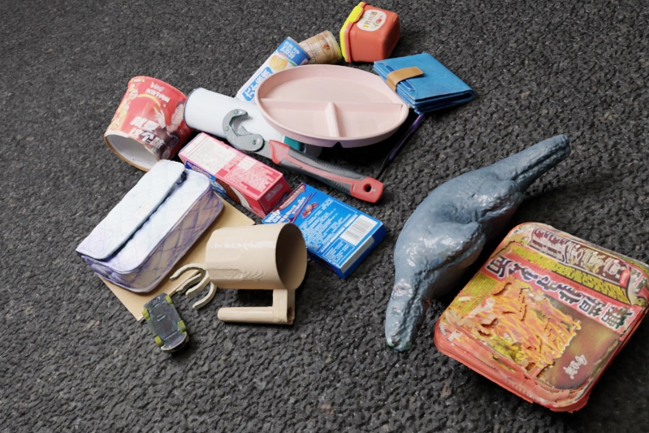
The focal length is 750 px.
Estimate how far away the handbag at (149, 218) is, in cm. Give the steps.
Endpoints: (202, 173), (104, 279)
Actual size ≈ 20.6 cm
Apparent size = sqrt((202 - 104)^2 + (279 - 173)^2) = 144 px
Distance from the camera = focal length * actual size / apparent size = 750 * 20.6 / 144 = 107.3 cm
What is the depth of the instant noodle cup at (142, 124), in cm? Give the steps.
Endpoints: (170, 85), (132, 165)
Actual size ≈ 14.6 cm
Apparent size = sqrt((170 - 132)^2 + (165 - 85)^2) = 89 px
Distance from the camera = focal length * actual size / apparent size = 750 * 14.6 / 89 = 123.0 cm
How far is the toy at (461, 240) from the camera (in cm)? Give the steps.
Endpoints: (565, 135), (389, 346)
Actual size ≈ 31.3 cm
Apparent size = sqrt((565 - 389)^2 + (346 - 135)^2) = 275 px
Distance from the camera = focal length * actual size / apparent size = 750 * 31.3 / 275 = 85.4 cm
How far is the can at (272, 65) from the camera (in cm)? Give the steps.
Endpoints: (298, 43), (241, 100)
Actual size ≈ 13.0 cm
Apparent size = sqrt((298 - 241)^2 + (100 - 43)^2) = 81 px
Distance from the camera = focal length * actual size / apparent size = 750 * 13.0 / 81 = 120.4 cm
